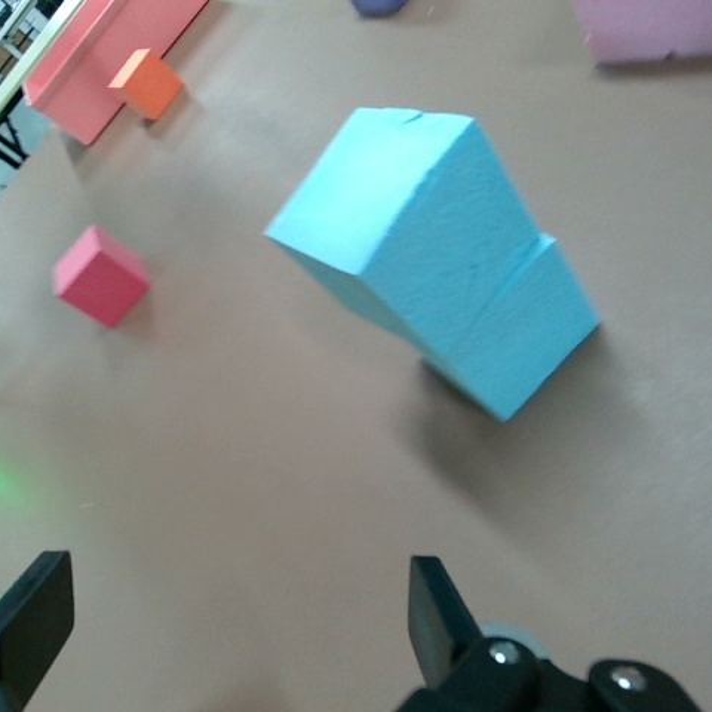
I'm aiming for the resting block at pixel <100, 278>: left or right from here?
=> That's left.
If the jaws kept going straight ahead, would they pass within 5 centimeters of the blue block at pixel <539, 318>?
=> No.
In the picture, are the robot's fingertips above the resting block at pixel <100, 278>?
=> No.
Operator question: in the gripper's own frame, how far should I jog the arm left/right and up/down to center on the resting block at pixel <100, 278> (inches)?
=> It's 6.0 inches to the left and 3.6 inches up.
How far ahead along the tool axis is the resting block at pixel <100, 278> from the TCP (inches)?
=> 14.5 inches.
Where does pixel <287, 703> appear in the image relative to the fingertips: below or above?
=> Pixel <287, 703> appears below the fingertips in the image.
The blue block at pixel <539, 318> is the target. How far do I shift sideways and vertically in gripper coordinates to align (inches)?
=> The sideways and vertical offset from the gripper's axis to the blue block at pixel <539, 318> is 4.5 inches to the right and 2.7 inches up.
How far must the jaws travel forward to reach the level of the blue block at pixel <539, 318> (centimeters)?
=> Roughly 7.2 centimeters ahead of the tips.
